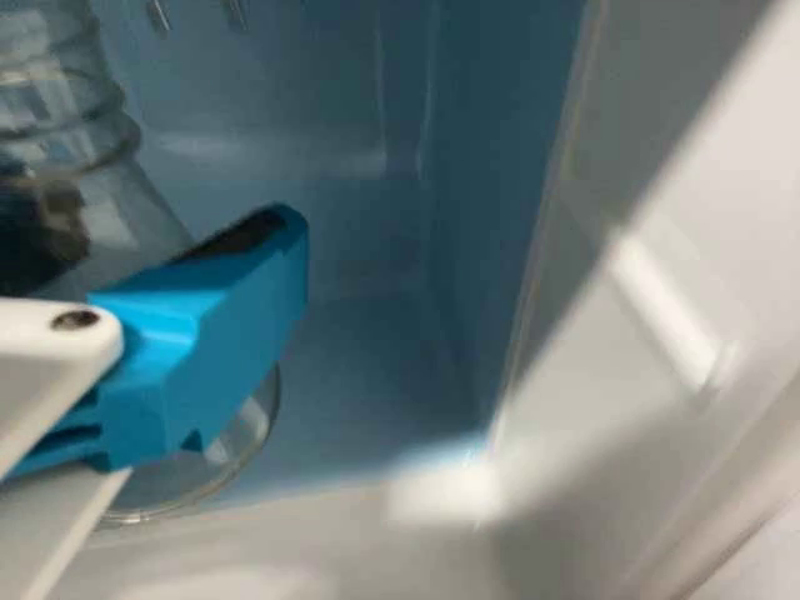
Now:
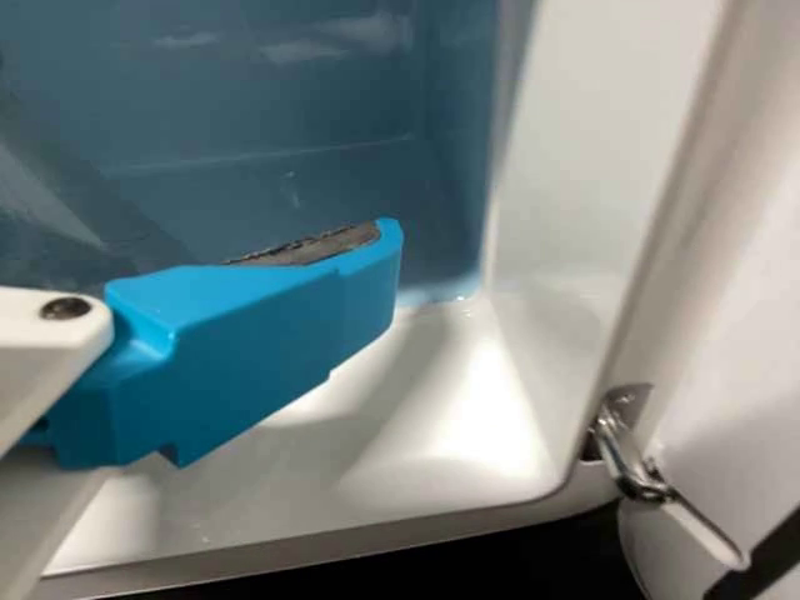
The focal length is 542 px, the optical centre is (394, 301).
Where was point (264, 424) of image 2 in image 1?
[290, 592]
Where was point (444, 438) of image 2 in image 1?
out of view
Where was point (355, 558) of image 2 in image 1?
out of view
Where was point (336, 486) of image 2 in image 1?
out of view
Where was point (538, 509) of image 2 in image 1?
out of view
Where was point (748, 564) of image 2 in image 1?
out of view
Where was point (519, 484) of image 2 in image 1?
out of view
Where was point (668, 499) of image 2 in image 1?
out of view
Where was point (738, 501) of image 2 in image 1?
out of view
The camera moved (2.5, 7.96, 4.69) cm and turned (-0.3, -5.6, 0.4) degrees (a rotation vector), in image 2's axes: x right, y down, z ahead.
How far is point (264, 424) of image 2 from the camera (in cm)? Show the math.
Same point in image 1: (290, 592)
Lens distortion: small
Corrected for the turn = (290, 592) rotated by (0.3, 5.6, -0.4) degrees = (346, 585)
Parallax in y = 585 - 424 = 161 px
Pixels from centre = 585 - 301 = 284 px
Depth = (focal length * move down - pixels from centre * move ahead) / parallax = (542 * 7.96 - 284 * 4.69) / 161 = (4314.32 - 1331.96) / 161 = 2982.36 / 161 = 18.5 cm
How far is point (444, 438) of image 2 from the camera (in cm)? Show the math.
Same point in image 1: out of view, so can't triangulate
Depth ~ 18.2 cm
